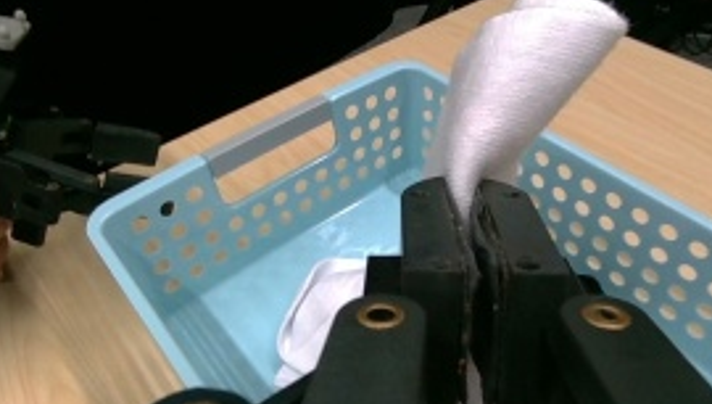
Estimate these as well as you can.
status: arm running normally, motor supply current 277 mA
<question>What is the true 3D distance from the white sock at pixel (x=518, y=72) to the point at (x=462, y=11)? In millimeters, please. Just the number.</question>
<answer>527</answer>
<question>depth of the point at (x=708, y=249)
In millimeters, please. Just the number.</question>
<answer>246</answer>
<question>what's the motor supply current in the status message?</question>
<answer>277 mA</answer>
<question>What depth does the camera see the white sock at pixel (x=518, y=72) at? In millimeters, please. Just the number.</question>
<answer>91</answer>
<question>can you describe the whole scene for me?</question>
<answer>a black robot gripper is pinching a piece of white fabric over a light blue plastic basket with round holes in its sides. another white cloth item lies inside the basket, which sits on a pale wooden table. part of another black robotic arm shows on the left, and the background is dark.</answer>
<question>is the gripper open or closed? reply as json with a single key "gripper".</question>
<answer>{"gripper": "closed"}</answer>
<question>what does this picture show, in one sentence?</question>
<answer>a black gripper holding a white piece of cloth above a light blue basket on a wooden table.</answer>
<question>Checking: how far is the point at (x=14, y=56) from my camera right now? In millimeters, please. Just the number.</question>
<answer>302</answer>
